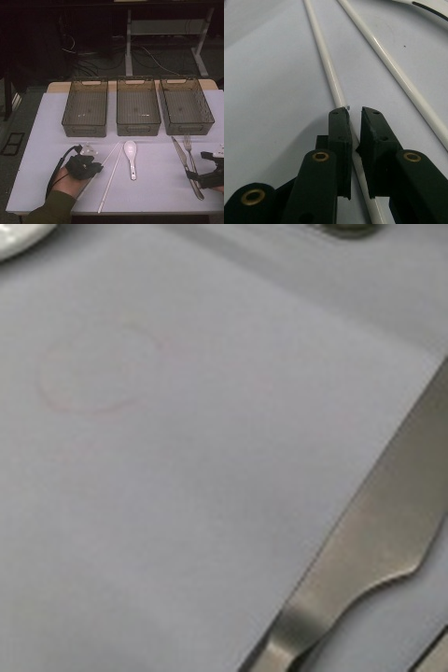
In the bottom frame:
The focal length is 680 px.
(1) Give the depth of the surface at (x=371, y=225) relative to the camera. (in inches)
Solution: Approximately 9.2 inches.
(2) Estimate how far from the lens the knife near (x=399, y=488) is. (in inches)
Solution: Roughly 6.5 inches from the viewpoint.
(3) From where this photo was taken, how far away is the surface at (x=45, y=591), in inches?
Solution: The depth is 6.2 inches.
